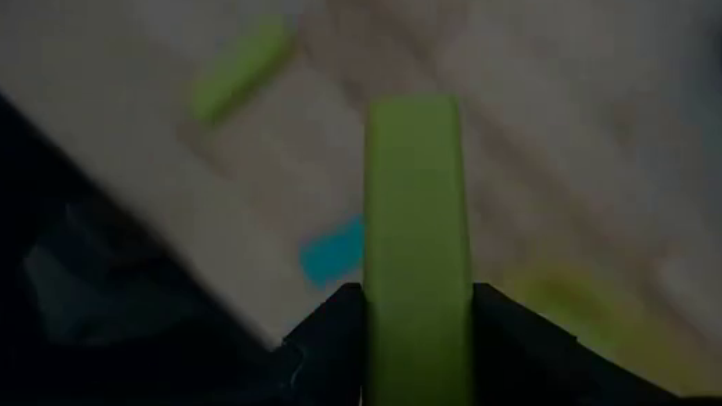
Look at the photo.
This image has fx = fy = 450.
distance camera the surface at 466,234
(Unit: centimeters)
I'd say 10 cm.

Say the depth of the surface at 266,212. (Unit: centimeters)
Around 29 cm.

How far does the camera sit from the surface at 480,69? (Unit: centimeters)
Around 28 cm.

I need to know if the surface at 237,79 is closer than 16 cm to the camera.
no

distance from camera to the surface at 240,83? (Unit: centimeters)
28 cm or so.

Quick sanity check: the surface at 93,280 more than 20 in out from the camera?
no

